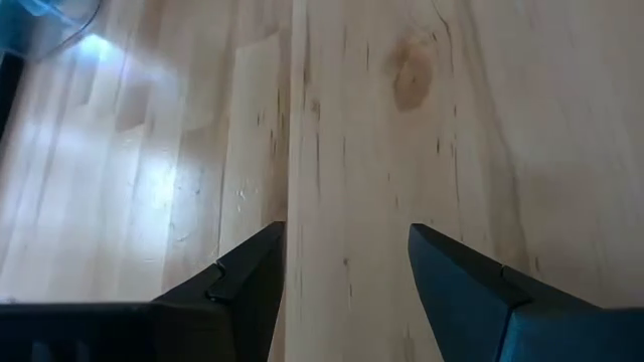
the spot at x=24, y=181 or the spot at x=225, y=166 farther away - the spot at x=24, y=181
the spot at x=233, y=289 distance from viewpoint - 6 centimeters
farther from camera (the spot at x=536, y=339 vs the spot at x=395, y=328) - the spot at x=395, y=328
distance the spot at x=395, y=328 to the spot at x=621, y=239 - 8 centimeters
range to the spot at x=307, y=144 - 18 centimeters
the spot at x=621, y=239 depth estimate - 11 centimeters
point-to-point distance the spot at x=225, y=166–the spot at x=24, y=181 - 29 centimeters
